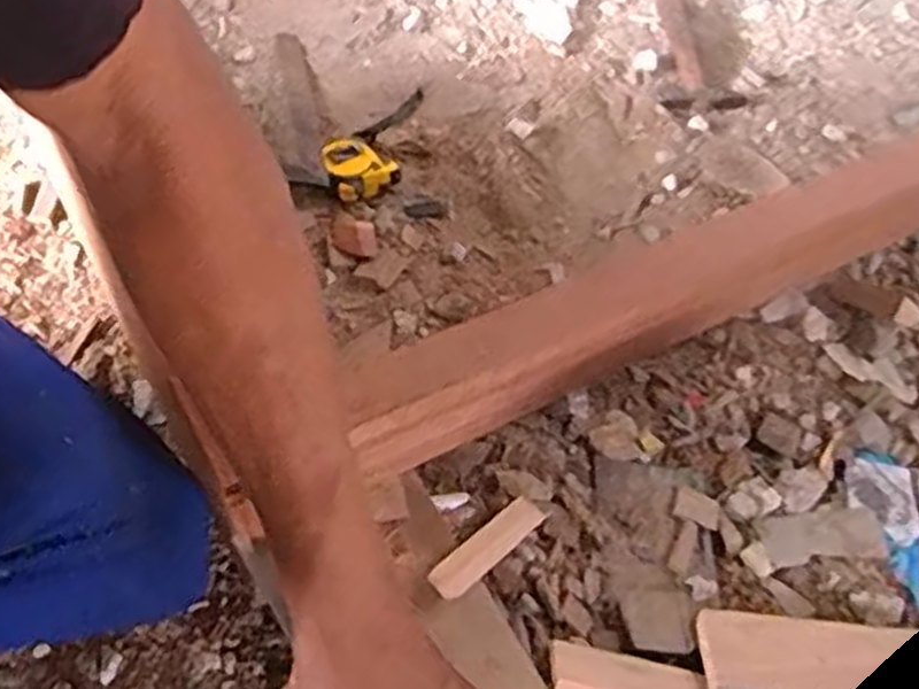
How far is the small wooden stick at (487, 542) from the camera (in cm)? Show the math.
Edges: (436, 591), (536, 506)
Physical size: about 9.3 cm
Size in the image = sqrt((536 - 436)^2 + (591 - 506)^2) = 131 px
Focal length: about 880 px
Distance from the camera = focal length * physical size / size in the image = 880 * 9.3 / 131 = 62.5 cm
